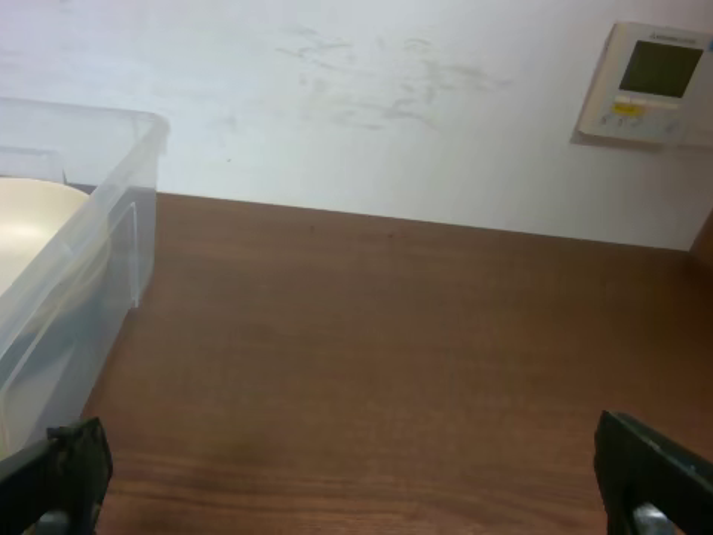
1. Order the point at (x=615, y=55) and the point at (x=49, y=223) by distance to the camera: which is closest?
The point at (x=49, y=223)
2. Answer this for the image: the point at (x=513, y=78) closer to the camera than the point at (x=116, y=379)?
No
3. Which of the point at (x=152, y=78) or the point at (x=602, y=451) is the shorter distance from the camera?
The point at (x=602, y=451)
